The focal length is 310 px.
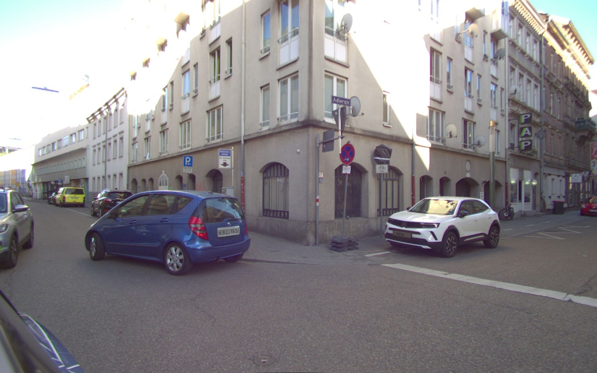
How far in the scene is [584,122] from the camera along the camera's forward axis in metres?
30.8

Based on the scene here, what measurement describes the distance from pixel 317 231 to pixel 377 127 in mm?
4535

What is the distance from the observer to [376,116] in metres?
11.2

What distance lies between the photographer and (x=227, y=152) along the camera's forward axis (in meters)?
12.1

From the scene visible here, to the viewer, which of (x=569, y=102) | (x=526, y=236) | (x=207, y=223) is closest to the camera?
(x=207, y=223)

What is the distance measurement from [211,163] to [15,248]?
8305 millimetres

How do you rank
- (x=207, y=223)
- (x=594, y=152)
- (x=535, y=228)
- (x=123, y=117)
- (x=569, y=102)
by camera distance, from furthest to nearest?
(x=594, y=152) → (x=569, y=102) → (x=123, y=117) → (x=535, y=228) → (x=207, y=223)

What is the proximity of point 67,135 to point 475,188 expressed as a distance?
5017 centimetres

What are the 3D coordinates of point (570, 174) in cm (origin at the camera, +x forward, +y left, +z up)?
(2929, -2607, 103)

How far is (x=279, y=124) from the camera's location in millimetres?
10494

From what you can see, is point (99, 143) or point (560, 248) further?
point (99, 143)

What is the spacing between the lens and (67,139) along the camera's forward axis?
144ft

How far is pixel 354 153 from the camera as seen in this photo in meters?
8.46

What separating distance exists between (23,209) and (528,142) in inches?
918

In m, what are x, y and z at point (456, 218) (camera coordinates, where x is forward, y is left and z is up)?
(8.31, -4.36, -0.86)

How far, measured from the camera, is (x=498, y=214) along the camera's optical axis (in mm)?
9618

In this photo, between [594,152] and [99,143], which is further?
[594,152]

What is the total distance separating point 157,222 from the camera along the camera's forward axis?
5864mm

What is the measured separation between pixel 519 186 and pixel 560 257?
14.9 metres

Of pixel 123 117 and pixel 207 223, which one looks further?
pixel 123 117

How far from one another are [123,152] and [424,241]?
26.3m

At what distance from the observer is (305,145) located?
9.39 metres

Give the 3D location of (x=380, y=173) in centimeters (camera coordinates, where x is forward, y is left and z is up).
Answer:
(1076, -300, 41)
